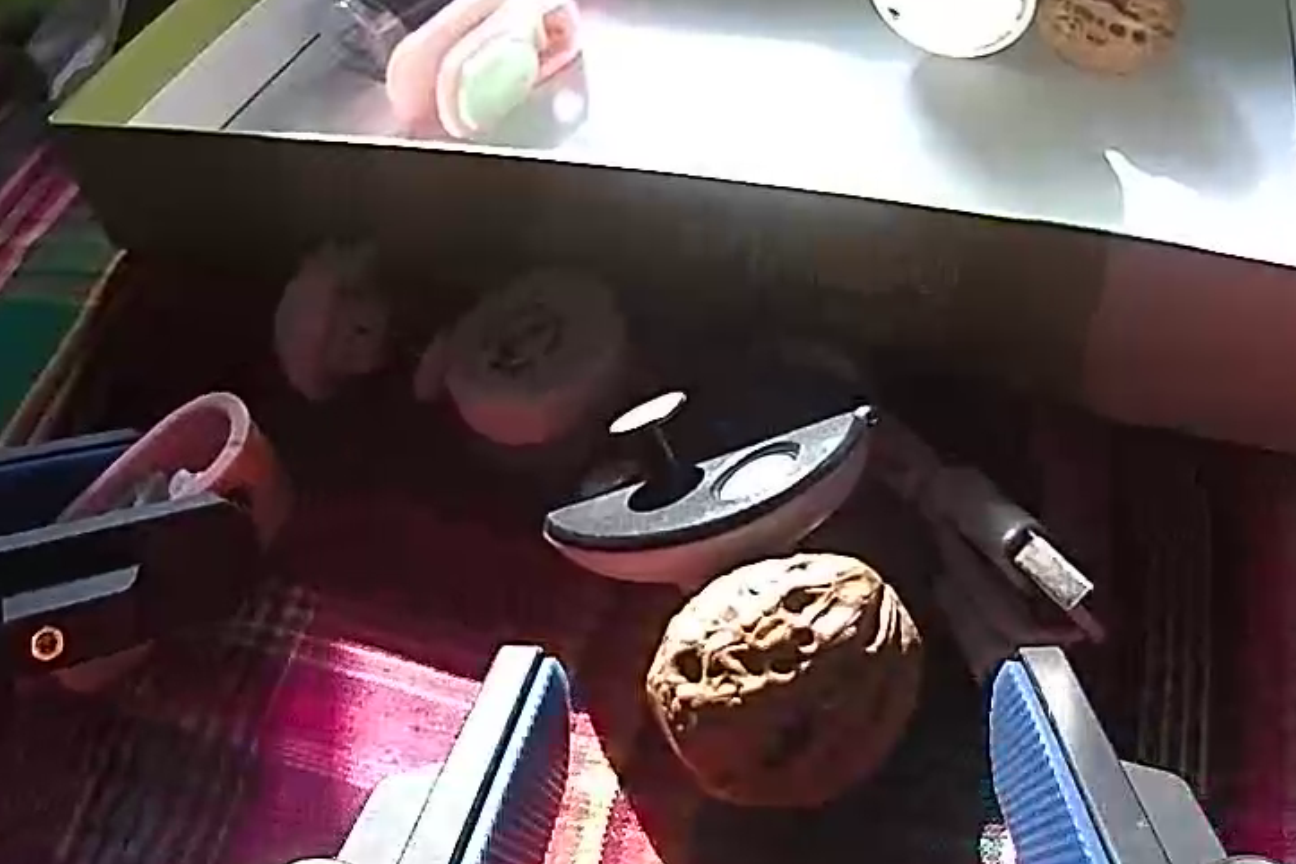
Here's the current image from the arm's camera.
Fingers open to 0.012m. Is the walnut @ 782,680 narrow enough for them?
No

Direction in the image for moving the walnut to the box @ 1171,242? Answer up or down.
Up

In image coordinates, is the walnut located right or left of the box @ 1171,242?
Left

